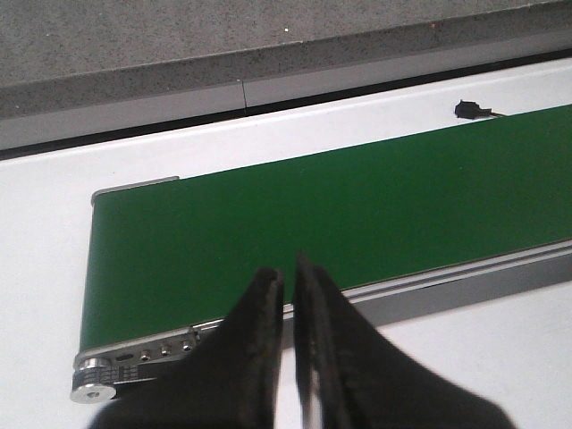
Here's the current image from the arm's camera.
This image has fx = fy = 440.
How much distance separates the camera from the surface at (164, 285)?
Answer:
33.1 centimetres
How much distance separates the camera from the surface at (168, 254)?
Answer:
35.1 centimetres
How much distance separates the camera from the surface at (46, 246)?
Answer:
44.7 centimetres
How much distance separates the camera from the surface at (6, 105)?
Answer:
49.8 centimetres
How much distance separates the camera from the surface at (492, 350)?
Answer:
35.3 centimetres
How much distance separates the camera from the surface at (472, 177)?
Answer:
38.8 centimetres
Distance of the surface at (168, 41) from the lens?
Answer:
53.1 centimetres
